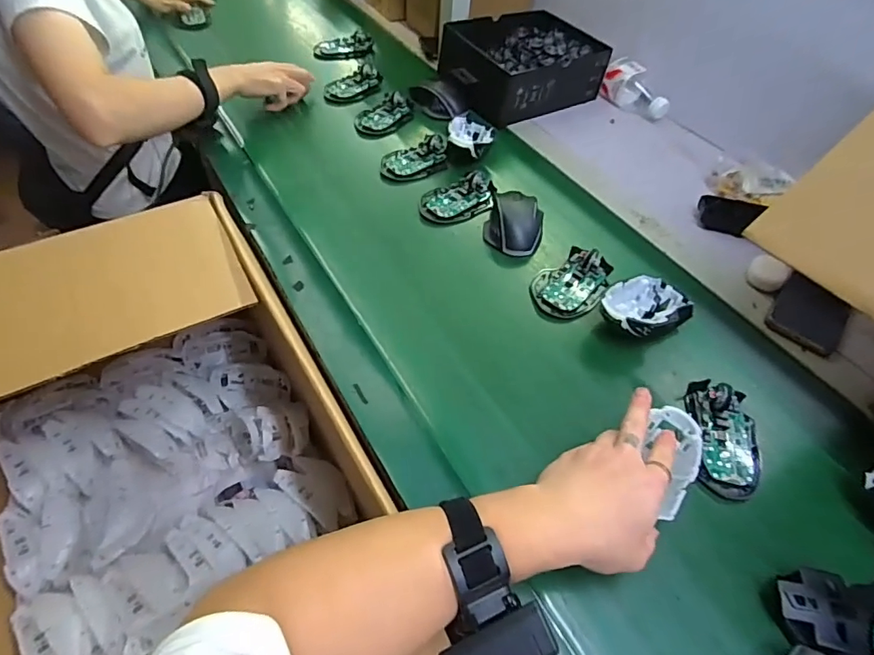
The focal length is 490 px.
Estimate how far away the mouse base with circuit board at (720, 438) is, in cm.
46.6
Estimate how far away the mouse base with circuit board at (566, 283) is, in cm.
58.6
